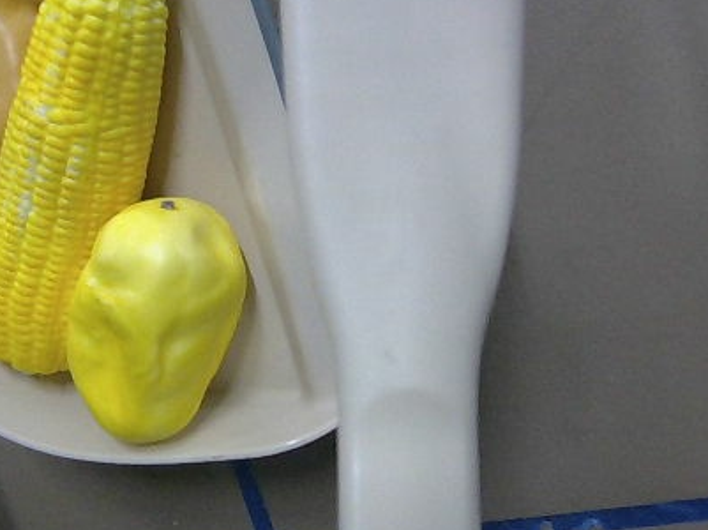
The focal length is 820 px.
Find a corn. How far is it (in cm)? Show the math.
Location: (78, 133)
Endpoints: (12, 108), (151, 140)
Size in pixels = √((151 − 12)² + (140 − 108)²) = 143 px
Actual size ≈ 4.9 cm
Distance from the camera = focal length × actual size / size in pixels = 820 × 4.9 / 143 = 28.1 cm
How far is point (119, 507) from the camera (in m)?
0.399
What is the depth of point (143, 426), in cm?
30.9
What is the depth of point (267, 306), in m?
0.328
